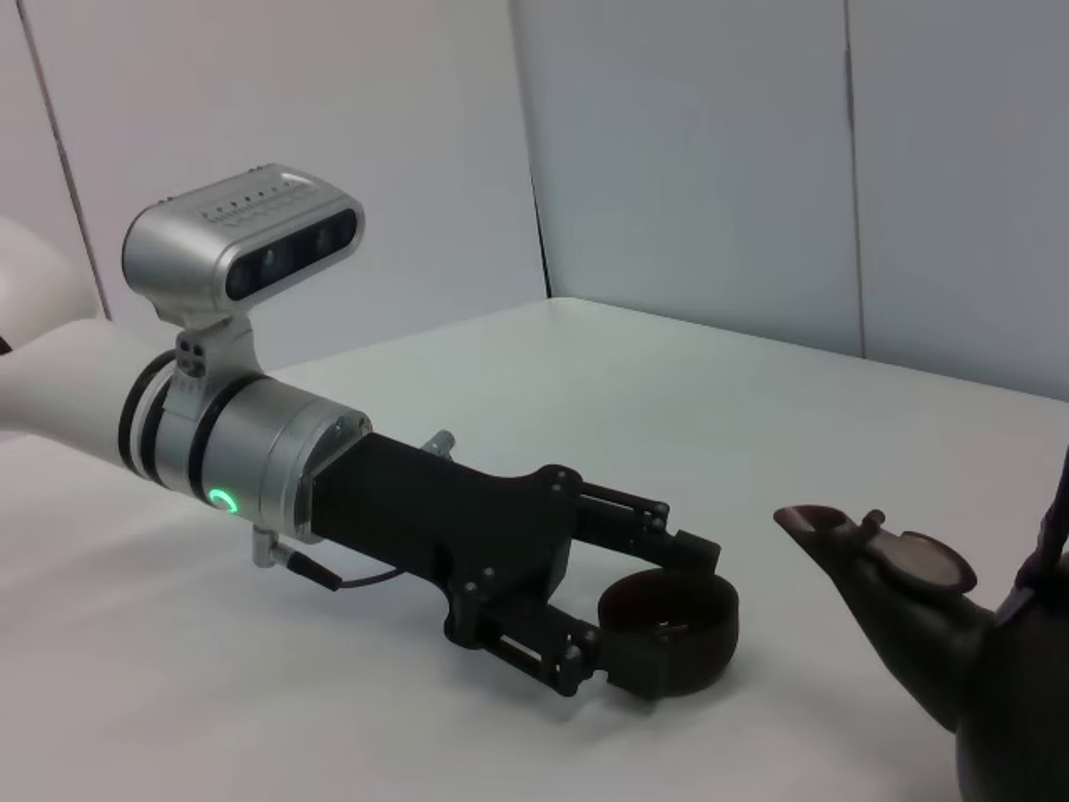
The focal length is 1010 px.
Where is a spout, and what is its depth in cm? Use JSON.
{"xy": [904, 585], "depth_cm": 24.2}
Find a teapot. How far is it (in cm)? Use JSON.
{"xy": [986, 672], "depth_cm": 22.8}
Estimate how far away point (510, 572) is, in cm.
34.5
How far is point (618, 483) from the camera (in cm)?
54.4
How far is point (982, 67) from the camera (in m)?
0.564
